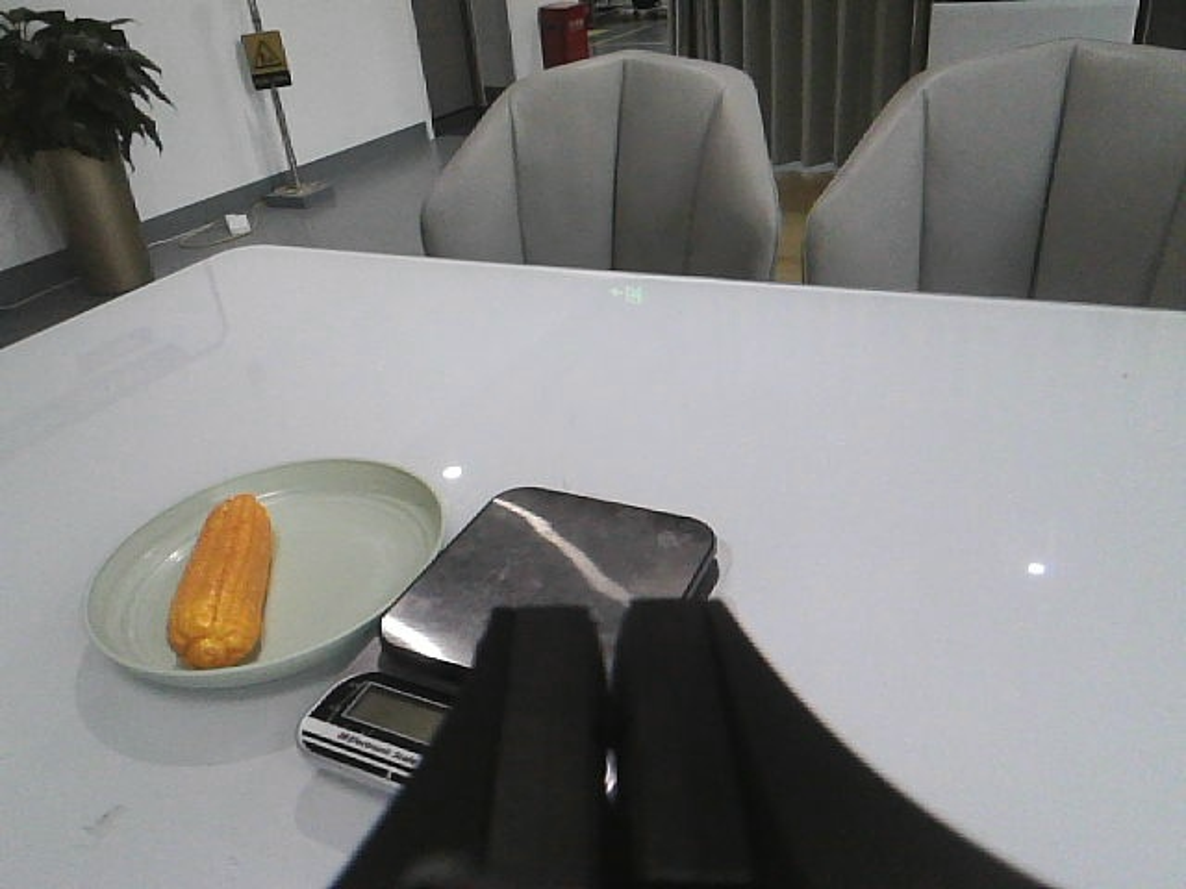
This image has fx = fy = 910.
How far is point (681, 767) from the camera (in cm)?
8.0
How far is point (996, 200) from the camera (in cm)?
106.8
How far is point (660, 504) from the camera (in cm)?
58.1
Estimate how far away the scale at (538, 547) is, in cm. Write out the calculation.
Actual size ~ 21.1 cm
Opposite edges: (312, 755), (651, 510)
Size in pixels = sqrt((651 - 312)**2 + (755 - 510)**2) = 418 px
Depth = focal length * actual size / size in pixels = 910 * 21.1 / 418 = 45.9 cm
